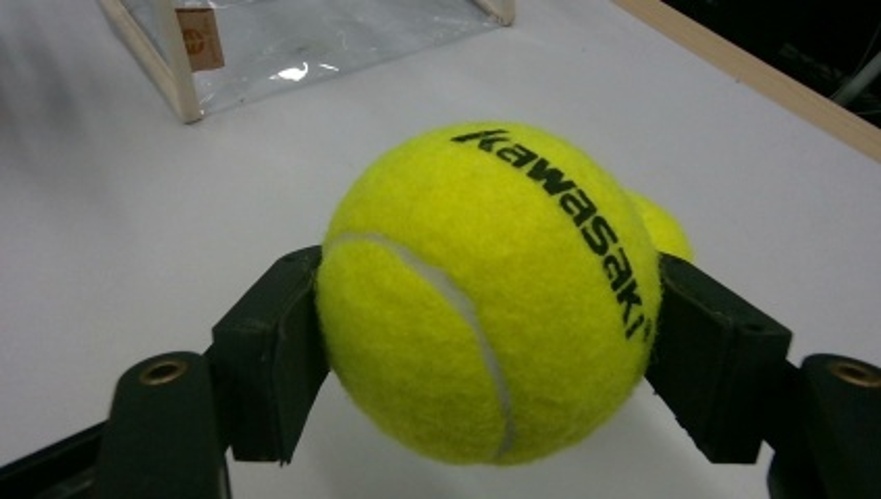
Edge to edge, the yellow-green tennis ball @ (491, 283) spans 5.9 centimeters.
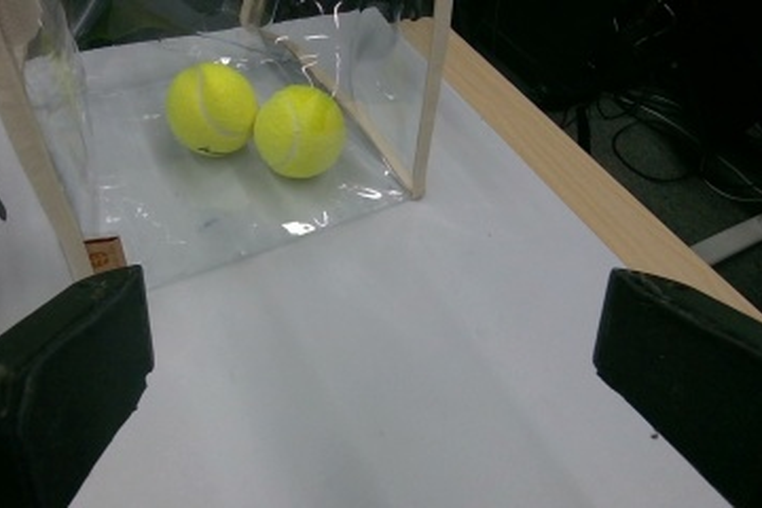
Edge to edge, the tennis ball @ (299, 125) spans 6.2 centimeters.
